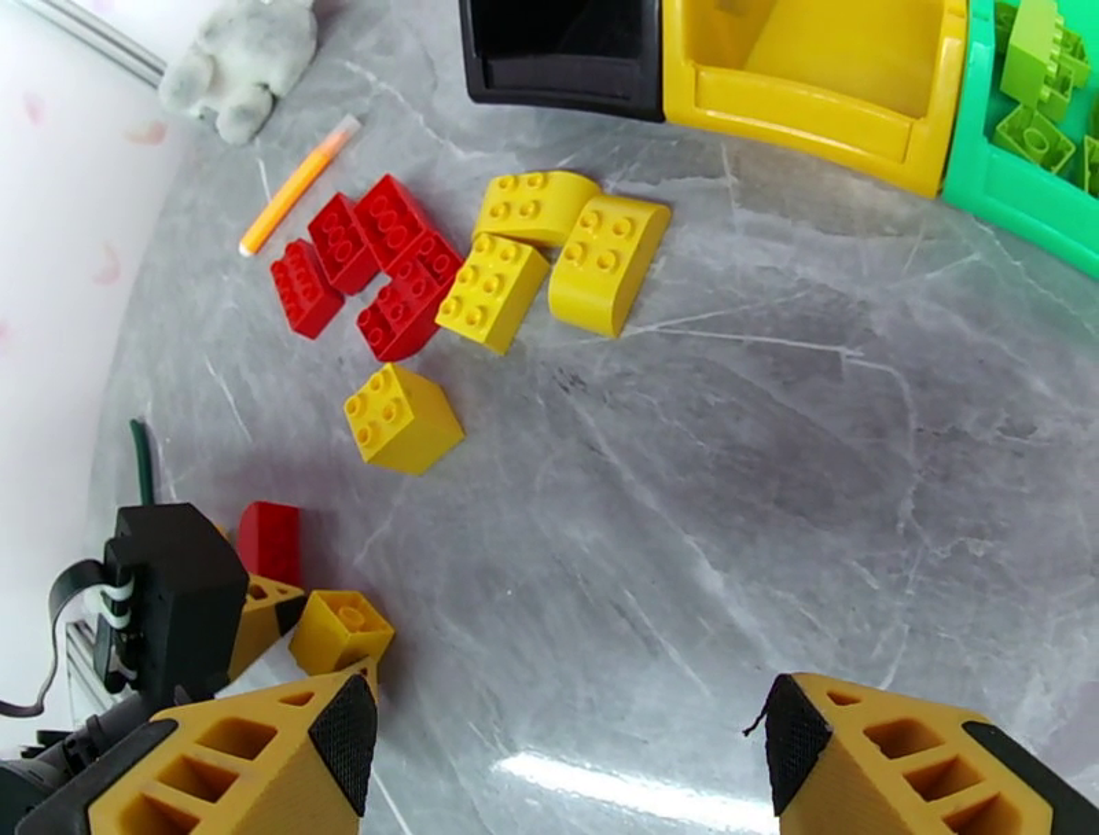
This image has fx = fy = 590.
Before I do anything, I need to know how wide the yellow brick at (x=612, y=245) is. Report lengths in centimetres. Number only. 3.5
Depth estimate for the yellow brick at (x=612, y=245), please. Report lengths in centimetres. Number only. 22.9
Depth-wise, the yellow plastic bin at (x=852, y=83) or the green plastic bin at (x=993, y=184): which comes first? green plastic bin
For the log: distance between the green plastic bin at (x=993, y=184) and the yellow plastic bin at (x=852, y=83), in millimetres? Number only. 104
